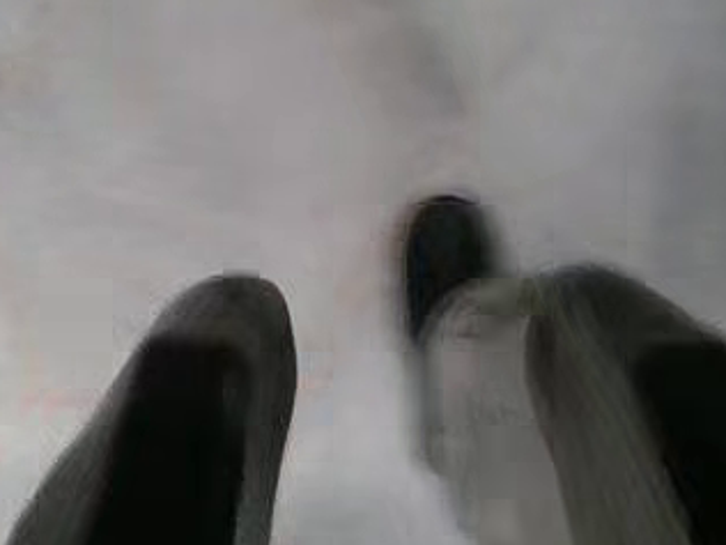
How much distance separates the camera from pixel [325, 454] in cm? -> 66.8
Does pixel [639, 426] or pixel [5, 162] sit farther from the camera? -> pixel [5, 162]
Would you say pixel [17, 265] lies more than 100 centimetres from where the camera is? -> No.
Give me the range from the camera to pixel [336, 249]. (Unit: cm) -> 65.5
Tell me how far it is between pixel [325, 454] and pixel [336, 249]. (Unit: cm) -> 14.7
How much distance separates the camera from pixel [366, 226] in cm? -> 65.2
